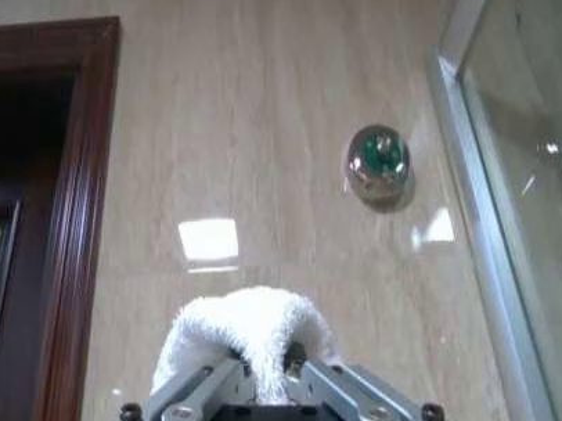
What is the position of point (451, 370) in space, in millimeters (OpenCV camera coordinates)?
(203, 143, 554)

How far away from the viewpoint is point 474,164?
0.64m

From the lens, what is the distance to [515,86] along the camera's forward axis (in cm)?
60.7

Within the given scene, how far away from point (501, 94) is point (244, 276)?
388mm

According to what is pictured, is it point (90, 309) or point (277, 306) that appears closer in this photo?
point (277, 306)

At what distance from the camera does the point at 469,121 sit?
26.36 inches

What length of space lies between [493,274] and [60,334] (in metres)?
0.55

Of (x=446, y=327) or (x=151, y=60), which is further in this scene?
(x=151, y=60)

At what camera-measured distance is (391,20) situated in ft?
2.54

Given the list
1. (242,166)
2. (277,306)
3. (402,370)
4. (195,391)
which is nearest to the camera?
(195,391)

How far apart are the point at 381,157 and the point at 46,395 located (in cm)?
48.7

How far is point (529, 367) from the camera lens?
0.54 m

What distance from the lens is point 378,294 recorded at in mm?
587

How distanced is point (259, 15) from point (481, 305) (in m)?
0.48

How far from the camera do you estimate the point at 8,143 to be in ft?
2.49

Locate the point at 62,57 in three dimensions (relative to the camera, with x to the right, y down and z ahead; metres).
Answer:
(-0.363, -0.192, 0.715)

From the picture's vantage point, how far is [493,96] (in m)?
0.64

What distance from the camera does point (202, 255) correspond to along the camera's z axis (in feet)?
1.97

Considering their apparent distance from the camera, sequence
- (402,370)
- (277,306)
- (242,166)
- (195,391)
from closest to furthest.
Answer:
(195,391), (277,306), (402,370), (242,166)

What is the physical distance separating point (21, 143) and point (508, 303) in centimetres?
78.1

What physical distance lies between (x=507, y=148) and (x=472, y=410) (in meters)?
0.26

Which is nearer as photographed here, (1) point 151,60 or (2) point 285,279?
(2) point 285,279

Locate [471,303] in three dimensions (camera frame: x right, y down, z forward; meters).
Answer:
(0.238, 0.087, 0.585)
